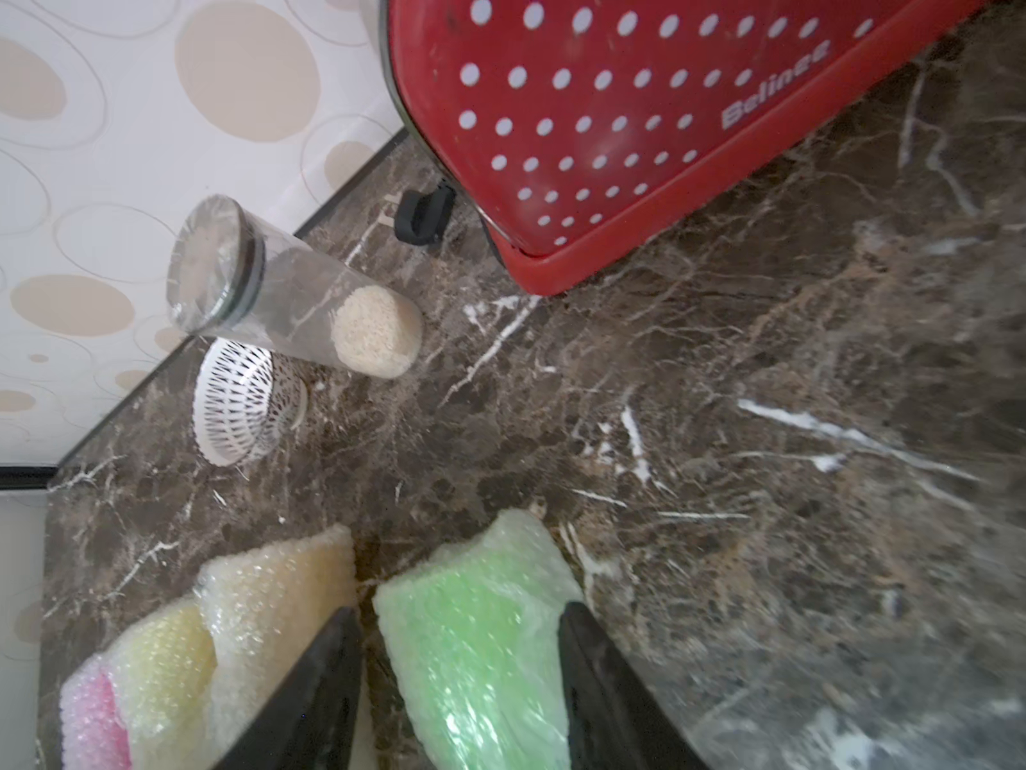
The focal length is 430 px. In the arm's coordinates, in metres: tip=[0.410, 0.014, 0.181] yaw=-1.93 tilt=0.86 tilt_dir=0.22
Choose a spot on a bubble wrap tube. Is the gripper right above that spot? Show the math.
Bubble wrap tube: at (467, 613)
Spot straight below the gripper: (626, 545)
Gap right in the image ≈ -0.055 m
Gap up in the image ≈ -0.024 m
Image right, in the arm's axes = (cos(yaw), sin(yaw)) = (cos(-1.93), sin(-1.93)) = (-0.352, -0.936)
Image up, in the arm's axes = (-sin(yaw), cos(yaw)) = (0.936, -0.352)
Move = gap right × image right + gap up × image up = -0.055 × (-0.352, -0.936) + (-0.024) × (0.936, -0.352) = (-0.003, 0.060) m
Target = tip + move = (0.410, 0.014) + (-0.003, 0.060) = (0.407, 0.074) m
Distance to move = √((-0.003)² + 0.060²) = 0.060 m
Lined up (within 0.02 m)? 0.060 ≥ 0.02, so no
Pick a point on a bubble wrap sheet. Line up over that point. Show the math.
Bubble wrap sheet: at (95, 736)
Spot straight below the gripper: (626, 545)
Gap right in the image ≈ -0.399 m
Gap up in the image ≈ -0.157 m
Image right, in the arm's axes = (cos(yaw), sin(yaw)) = (cos(-1.93), sin(-1.93)) = (-0.352, -0.936)
Image up, in the arm's axes = (-sin(yaw), cos(yaw)) = (0.936, -0.352)
Move = gap right × image right + gap up × image up = -0.399 × (-0.352, -0.936) + (-0.157) × (0.936, -0.352) = (-0.007, 0.429) m
Target = tip + move = (0.410, 0.014) + (-0.007, 0.429) = (0.403, 0.443) m
Distance to move = √((-0.007)² + 0.429²) = 0.429 m
Already lined up (within 0.02 m)? 0.429 ≥ 0.02, so no
